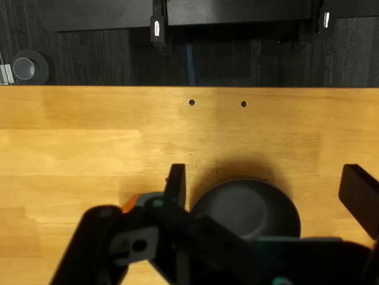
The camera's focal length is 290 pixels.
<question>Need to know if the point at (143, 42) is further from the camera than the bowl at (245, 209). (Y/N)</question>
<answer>Y</answer>
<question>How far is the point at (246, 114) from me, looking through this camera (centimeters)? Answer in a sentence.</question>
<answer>The range from the camera to the point at (246, 114) is 44.8 centimeters.</answer>
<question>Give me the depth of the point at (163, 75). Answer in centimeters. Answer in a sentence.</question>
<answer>From the viewpoint of this photo, the point at (163, 75) is 118.5 centimeters away.</answer>
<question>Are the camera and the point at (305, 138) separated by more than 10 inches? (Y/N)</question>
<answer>Y</answer>
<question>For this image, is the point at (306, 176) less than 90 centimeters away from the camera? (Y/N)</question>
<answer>Y</answer>
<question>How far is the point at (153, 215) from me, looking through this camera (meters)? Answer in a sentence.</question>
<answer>The camera sees the point at (153, 215) at a depth of 0.109 meters.</answer>
